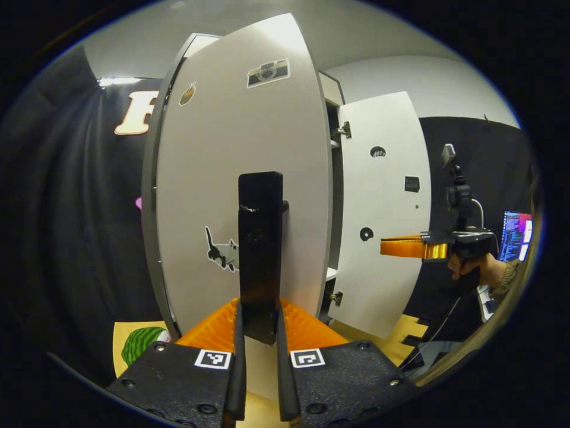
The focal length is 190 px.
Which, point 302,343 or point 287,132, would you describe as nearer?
point 302,343

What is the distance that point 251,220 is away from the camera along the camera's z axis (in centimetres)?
9.5

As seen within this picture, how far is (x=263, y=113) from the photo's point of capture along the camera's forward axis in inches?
4.43

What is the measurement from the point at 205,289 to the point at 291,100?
0.596 feet

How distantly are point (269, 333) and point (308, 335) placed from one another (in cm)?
2.9

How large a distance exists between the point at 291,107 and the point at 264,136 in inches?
1.14

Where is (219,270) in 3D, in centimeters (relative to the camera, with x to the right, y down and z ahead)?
(-5.1, 5.1, 13.8)

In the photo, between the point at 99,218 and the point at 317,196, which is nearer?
the point at 317,196

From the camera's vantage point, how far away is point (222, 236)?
13.4 centimetres

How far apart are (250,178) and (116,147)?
0.714m

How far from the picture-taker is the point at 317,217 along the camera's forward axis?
0.361 feet

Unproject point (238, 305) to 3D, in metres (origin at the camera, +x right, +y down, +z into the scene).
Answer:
(-0.027, 0.067, 0.105)

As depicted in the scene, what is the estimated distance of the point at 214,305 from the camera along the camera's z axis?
0.471ft

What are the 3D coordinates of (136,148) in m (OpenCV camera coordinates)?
(-0.512, -0.270, 0.480)

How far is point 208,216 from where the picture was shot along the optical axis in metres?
0.134

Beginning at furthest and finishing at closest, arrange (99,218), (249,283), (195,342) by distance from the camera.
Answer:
1. (99,218)
2. (249,283)
3. (195,342)

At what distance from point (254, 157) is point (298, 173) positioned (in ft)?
0.107

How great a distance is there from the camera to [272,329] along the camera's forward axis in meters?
0.097

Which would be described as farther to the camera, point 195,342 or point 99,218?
point 99,218

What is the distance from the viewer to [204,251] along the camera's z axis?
139mm

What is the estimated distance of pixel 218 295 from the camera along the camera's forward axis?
5.55 inches

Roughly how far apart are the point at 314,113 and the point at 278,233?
0.086 metres

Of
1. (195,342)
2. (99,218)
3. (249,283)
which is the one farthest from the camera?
(99,218)
